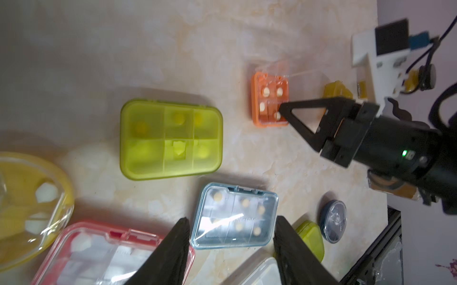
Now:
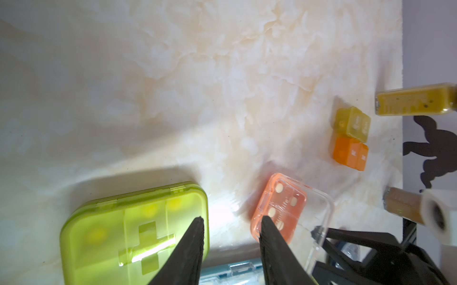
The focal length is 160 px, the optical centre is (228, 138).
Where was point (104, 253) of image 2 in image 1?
[148, 135]
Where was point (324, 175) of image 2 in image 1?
hidden
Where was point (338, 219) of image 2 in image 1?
[327, 182]
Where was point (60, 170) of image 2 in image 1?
[119, 73]
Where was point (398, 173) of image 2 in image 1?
hidden
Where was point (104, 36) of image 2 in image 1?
out of view
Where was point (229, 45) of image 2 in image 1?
[242, 13]
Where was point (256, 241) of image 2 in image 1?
[257, 178]
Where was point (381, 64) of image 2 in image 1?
hidden
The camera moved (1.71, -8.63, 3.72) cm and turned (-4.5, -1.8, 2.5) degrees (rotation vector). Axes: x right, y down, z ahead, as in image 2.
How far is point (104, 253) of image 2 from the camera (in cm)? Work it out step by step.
Match in image 1: (148, 135)
Lens distortion: small, but non-square pixels can throw off triangulation
Depth by eye ≈ 11.1 cm
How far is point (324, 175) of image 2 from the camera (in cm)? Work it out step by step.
Match in image 1: hidden, so can't triangulate
Depth by eye ≈ 25.6 cm
